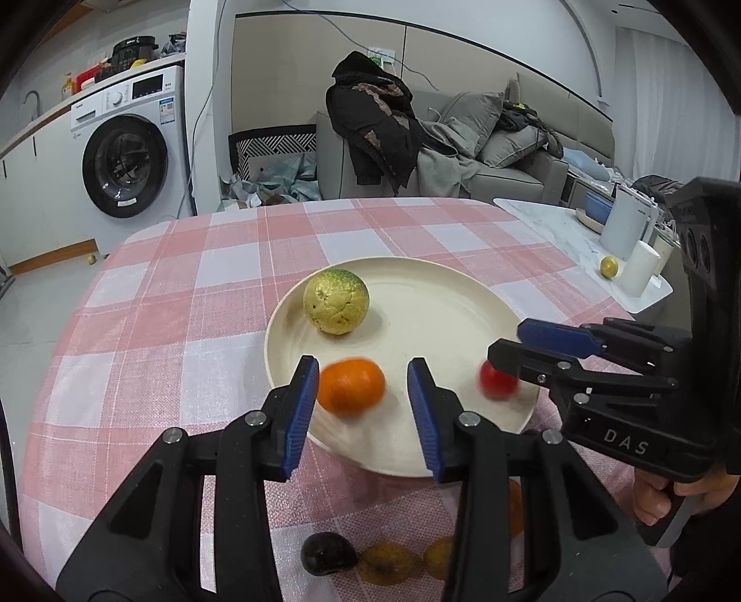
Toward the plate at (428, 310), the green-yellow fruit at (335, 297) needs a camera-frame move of 88 mm right, 14 mm down and 60 mm forward.
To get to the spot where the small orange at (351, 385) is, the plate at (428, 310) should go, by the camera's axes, 74 mm left, 39 mm down and 114 mm back.
